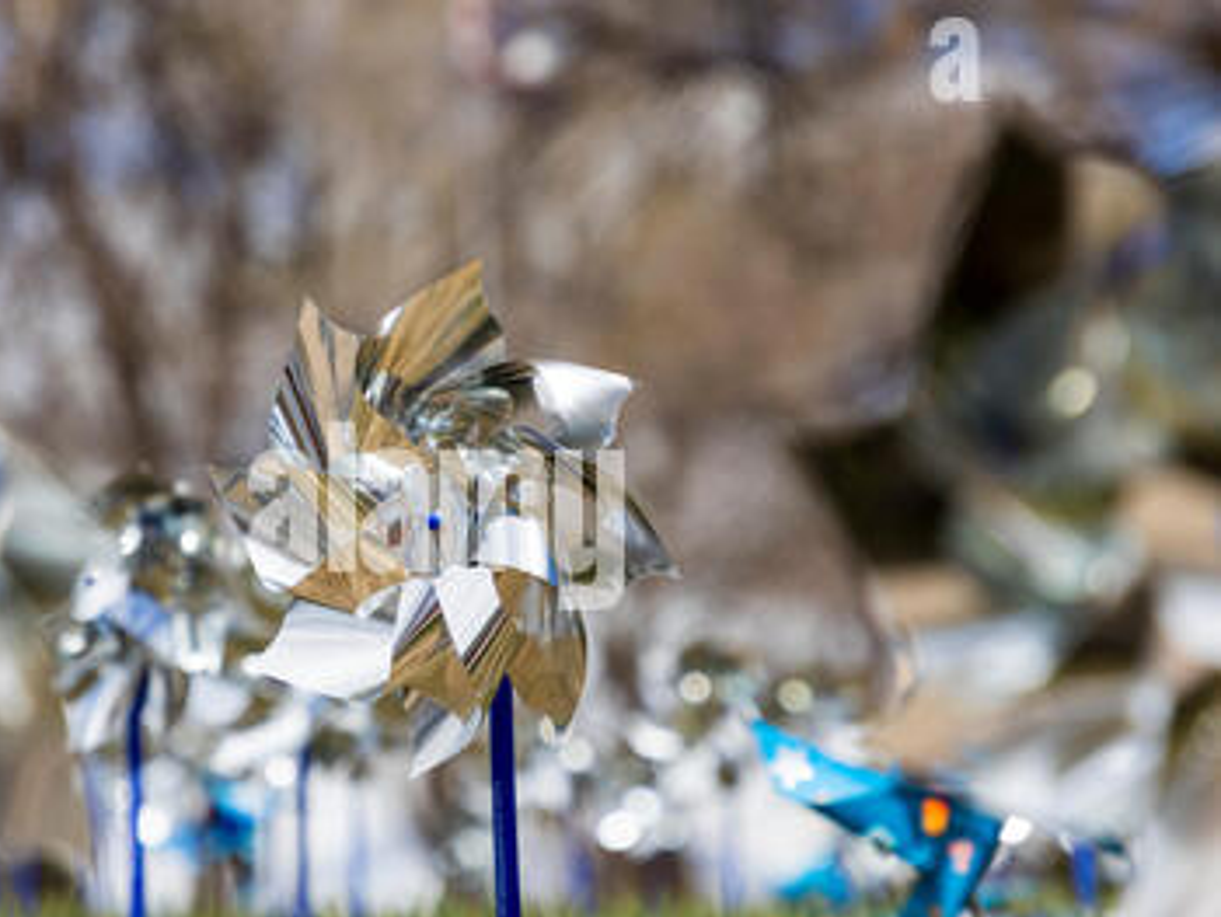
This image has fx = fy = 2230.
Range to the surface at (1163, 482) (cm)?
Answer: Approx. 73.4 cm.
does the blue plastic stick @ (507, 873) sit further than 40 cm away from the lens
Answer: Yes.
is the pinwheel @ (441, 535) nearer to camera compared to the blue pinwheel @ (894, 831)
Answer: Yes.
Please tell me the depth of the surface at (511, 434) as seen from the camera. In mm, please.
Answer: Approx. 760 mm.
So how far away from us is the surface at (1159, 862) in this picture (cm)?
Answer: Approx. 77.4 cm.
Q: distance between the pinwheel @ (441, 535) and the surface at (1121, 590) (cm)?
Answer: Approx. 23.2 cm.
